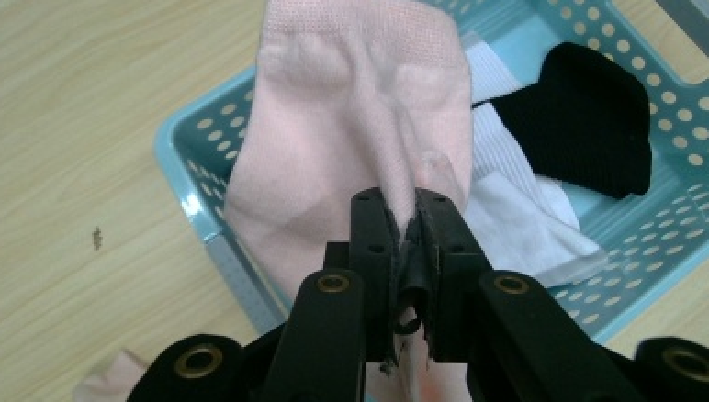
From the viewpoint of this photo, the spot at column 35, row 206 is 0.279 m away.
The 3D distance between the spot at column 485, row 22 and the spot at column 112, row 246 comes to 0.315 m.
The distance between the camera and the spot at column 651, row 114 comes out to 0.270 m.
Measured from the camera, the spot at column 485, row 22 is 0.303 m away.
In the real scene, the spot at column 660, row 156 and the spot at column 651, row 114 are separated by 0.033 m, point to point.
